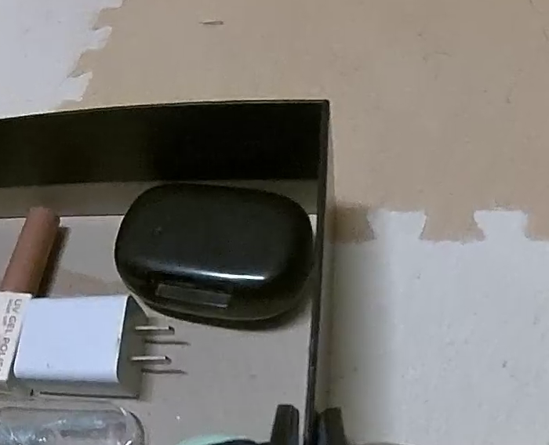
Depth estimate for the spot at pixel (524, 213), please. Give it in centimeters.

Depth: 24.9 cm.

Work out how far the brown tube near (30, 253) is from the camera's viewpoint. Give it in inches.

It's roughly 9.7 in from the lens.

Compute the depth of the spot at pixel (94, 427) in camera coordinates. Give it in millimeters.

The camera is 209 mm from the spot at pixel (94, 427).

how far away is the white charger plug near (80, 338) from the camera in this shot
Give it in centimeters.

21.1 cm, roughly.

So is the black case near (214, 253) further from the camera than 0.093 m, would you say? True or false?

True

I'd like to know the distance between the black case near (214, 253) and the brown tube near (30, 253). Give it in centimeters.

I get 9.3 cm.

